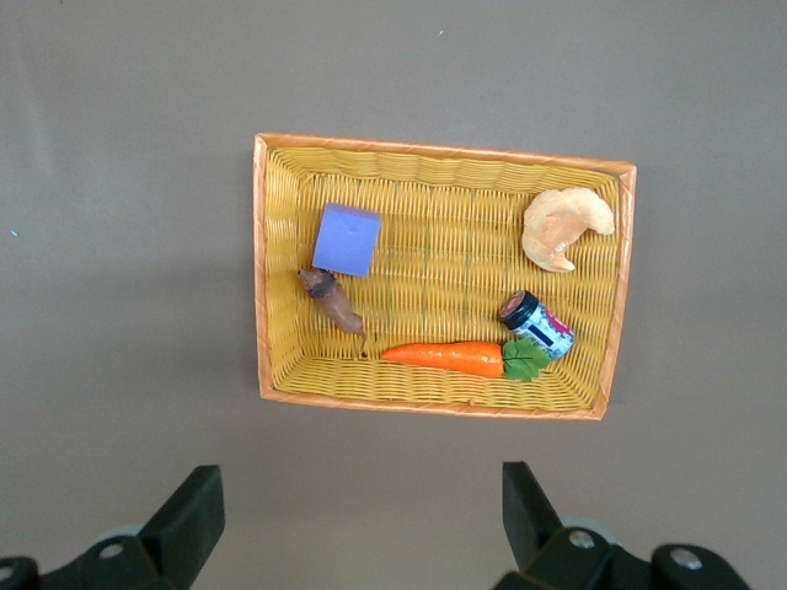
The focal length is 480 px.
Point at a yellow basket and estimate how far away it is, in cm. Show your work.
Location: (264, 269)
Edges: (255, 266), (626, 294)
Size in the image = √((626 - 255)² + (294 - 266)²) = 372 px
Real size ≈ 39.5 cm
Distance from the camera = focal length × real size / size in the image = 480 × 39.5 / 372 = 51.0 cm
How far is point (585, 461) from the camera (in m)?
0.61
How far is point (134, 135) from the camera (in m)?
0.53
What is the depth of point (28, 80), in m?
0.52
